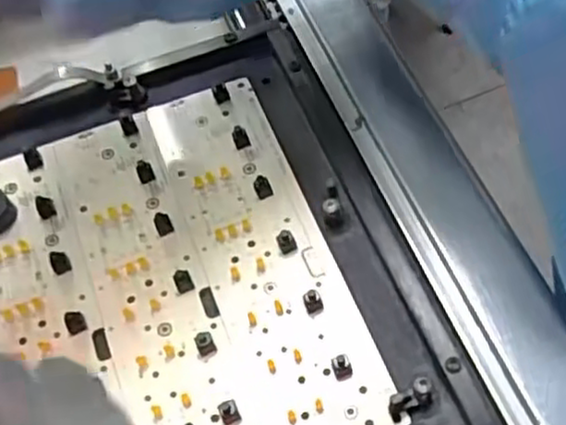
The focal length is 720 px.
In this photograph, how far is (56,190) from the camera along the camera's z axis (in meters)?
0.387

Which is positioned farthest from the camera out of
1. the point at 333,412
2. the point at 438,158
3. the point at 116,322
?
the point at 438,158

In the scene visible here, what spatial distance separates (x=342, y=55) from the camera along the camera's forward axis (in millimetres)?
405

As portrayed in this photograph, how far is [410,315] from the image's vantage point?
1.090 feet

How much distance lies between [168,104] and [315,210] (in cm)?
10.9

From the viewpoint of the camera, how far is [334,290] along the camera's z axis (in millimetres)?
343

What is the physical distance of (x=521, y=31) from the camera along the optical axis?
0.240 meters

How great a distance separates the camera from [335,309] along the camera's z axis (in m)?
0.337

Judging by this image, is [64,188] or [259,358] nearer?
[259,358]

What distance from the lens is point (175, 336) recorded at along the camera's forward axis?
0.339 m

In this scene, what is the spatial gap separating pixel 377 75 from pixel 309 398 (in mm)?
184

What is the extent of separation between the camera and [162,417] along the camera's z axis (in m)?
0.319

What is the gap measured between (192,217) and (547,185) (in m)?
0.184

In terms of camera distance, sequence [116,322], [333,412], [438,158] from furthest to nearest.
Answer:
[438,158] → [116,322] → [333,412]

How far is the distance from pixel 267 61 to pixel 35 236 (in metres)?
0.158

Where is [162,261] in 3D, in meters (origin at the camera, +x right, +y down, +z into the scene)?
(-0.059, 0.025, 0.361)

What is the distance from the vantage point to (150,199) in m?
0.379

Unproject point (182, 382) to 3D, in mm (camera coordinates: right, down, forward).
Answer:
(-46, 77, 328)

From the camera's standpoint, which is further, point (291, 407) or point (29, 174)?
point (29, 174)

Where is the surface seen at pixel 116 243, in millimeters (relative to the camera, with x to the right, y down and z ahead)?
(-83, 16, 368)

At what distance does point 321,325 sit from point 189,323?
62 mm

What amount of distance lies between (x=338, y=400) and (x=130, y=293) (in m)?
0.114
